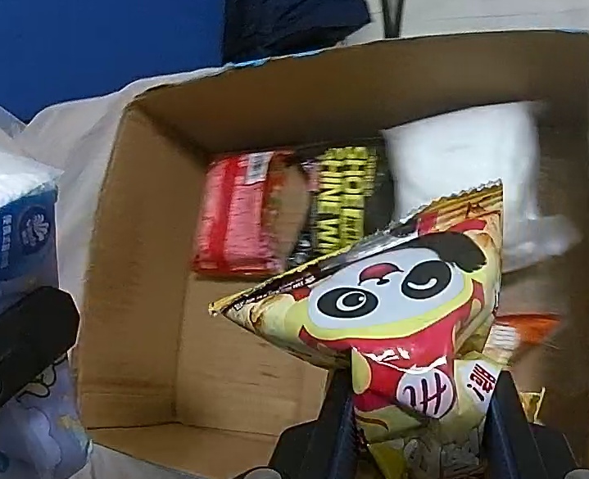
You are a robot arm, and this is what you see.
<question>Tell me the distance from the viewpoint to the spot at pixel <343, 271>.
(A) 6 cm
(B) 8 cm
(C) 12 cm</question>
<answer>C</answer>
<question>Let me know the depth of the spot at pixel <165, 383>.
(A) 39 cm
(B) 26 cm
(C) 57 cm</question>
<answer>A</answer>
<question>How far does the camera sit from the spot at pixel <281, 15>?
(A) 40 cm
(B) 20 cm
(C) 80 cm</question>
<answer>C</answer>
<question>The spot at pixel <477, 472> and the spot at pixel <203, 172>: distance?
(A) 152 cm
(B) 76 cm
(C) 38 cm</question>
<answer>C</answer>
